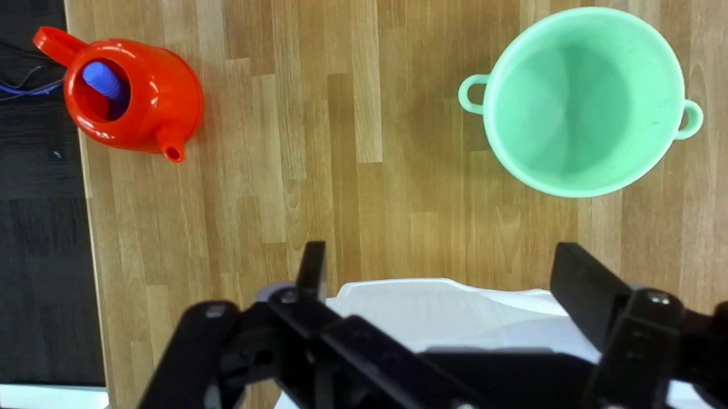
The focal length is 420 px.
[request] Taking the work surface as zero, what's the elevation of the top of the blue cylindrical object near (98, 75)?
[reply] It reaches 0.087 m.
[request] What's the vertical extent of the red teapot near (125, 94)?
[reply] I'd say 0.087 m.
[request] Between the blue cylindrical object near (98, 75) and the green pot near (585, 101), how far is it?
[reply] They're about 0.447 m apart.
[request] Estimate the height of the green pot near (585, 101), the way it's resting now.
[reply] I'd say 0.059 m.
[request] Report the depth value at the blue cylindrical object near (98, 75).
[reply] Approximately 0.368 m.
